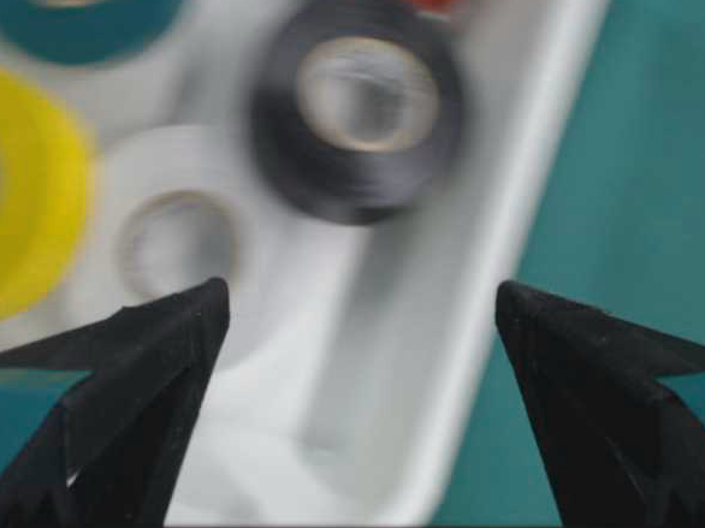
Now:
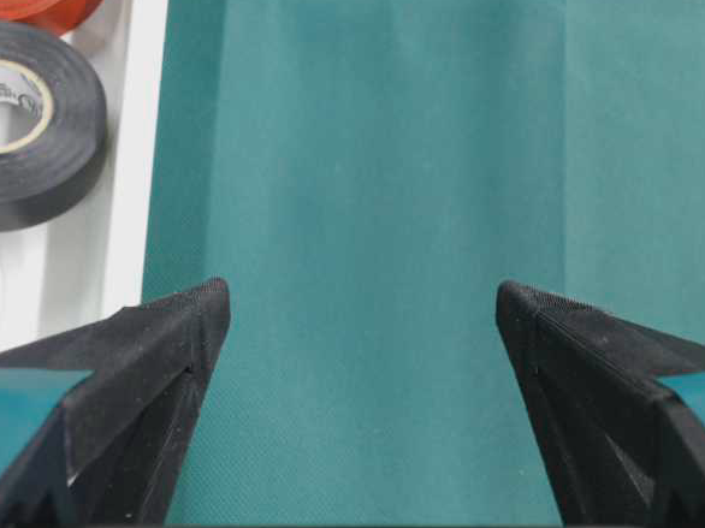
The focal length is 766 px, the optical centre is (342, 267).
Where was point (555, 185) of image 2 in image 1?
out of view
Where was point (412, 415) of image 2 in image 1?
hidden
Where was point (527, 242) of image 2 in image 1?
out of view
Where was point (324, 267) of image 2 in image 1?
hidden
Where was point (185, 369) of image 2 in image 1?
on the gripper
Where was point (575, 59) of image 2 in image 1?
out of view
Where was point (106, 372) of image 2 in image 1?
on the gripper
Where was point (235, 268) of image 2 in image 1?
hidden
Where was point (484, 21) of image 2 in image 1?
out of view
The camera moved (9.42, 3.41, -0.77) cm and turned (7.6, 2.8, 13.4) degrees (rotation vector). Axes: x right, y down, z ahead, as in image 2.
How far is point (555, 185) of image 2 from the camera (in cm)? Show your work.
Same point in image 1: out of view, so can't triangulate
Estimated depth ≈ 28.1 cm
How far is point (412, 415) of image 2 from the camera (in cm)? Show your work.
Same point in image 1: hidden, so can't triangulate
Estimated depth ≈ 25.8 cm
